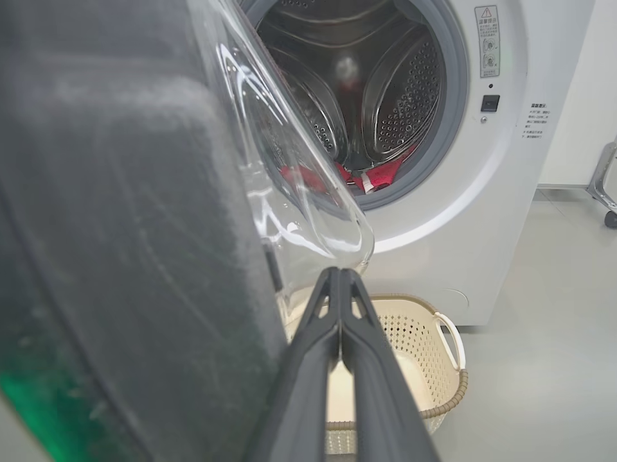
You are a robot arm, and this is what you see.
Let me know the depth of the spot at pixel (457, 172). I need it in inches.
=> The camera is separated from the spot at pixel (457, 172) by 18.2in.
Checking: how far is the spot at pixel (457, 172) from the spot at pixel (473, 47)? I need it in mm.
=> Measured point to point, the spot at pixel (457, 172) and the spot at pixel (473, 47) are 166mm apart.
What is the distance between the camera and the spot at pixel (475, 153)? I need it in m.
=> The camera sees the spot at pixel (475, 153) at a depth of 0.444m.
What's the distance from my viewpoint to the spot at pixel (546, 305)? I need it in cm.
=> The depth of the spot at pixel (546, 305) is 69.2cm.
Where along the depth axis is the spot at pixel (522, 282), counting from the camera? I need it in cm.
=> The depth of the spot at pixel (522, 282) is 76.5cm.
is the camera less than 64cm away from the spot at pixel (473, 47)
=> yep
